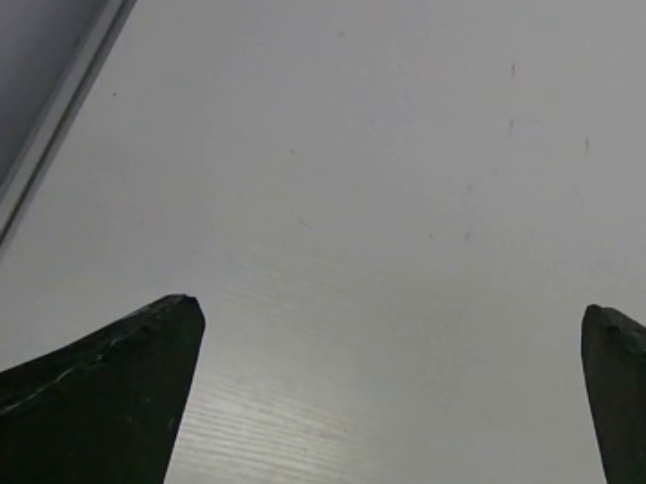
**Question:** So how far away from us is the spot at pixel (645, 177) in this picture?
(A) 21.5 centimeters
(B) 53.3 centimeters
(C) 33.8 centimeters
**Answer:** (B) 53.3 centimeters

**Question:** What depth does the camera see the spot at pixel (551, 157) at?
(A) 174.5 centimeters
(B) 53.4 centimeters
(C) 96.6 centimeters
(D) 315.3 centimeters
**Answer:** (B) 53.4 centimeters

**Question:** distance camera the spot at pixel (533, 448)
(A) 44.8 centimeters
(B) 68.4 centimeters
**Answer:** (A) 44.8 centimeters

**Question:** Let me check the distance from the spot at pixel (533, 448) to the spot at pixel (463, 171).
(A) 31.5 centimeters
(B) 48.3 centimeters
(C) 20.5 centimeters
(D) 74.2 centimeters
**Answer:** (C) 20.5 centimeters

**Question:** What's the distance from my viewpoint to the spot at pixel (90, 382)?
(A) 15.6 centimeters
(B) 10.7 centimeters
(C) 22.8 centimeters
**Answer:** (B) 10.7 centimeters

